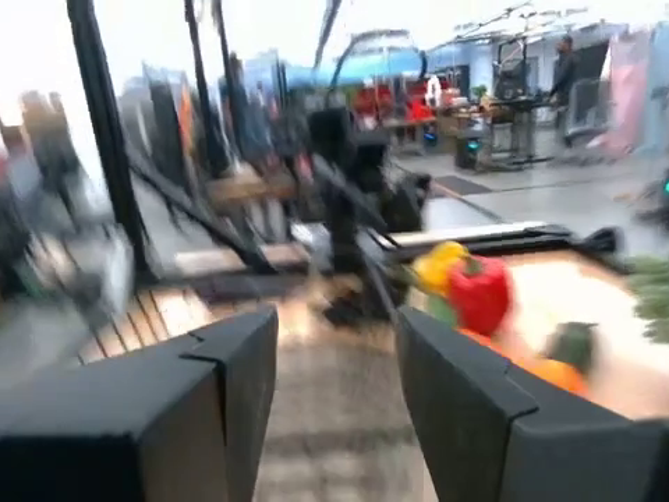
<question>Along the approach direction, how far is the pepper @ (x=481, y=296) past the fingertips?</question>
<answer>Roughly 0.346 m ahead of the tips.</answer>
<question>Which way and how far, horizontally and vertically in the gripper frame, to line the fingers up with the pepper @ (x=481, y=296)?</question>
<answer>Move 0.186 m right and 0.163 m down.</answer>
